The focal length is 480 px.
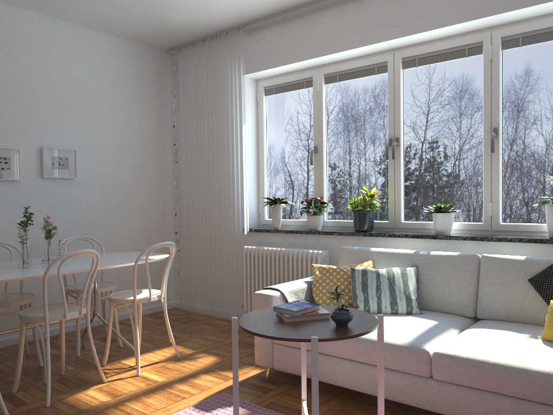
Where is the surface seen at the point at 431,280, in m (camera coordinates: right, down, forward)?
(1.03, 0.43, 3.19)

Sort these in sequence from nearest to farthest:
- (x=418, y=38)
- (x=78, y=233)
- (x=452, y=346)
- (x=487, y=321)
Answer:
(x=452, y=346) → (x=487, y=321) → (x=418, y=38) → (x=78, y=233)

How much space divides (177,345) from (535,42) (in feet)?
11.7

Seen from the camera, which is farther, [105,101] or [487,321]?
[105,101]

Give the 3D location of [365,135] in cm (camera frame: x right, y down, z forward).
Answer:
(78, -70, 419)

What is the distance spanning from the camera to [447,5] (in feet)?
11.3

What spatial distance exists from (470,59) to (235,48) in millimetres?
2175

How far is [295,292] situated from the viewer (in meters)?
3.27

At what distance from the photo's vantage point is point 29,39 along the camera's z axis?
13.8 feet

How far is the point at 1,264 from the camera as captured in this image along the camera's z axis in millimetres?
3450

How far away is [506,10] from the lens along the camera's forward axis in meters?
3.21

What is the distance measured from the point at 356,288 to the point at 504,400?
1.16 metres

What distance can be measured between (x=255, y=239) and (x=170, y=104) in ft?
6.37

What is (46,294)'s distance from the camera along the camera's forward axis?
9.48 feet

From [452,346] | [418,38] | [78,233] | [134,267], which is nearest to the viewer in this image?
[452,346]

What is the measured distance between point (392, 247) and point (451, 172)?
743 mm

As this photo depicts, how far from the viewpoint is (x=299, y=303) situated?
2.24 m

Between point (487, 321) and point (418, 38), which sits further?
point (418, 38)

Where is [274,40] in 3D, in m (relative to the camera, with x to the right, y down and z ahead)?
(-0.02, -1.63, 4.47)

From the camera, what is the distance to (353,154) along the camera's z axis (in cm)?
427

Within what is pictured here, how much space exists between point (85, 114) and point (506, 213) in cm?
382

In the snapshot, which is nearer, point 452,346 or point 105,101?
point 452,346

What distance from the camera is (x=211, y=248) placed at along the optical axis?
4.97 meters
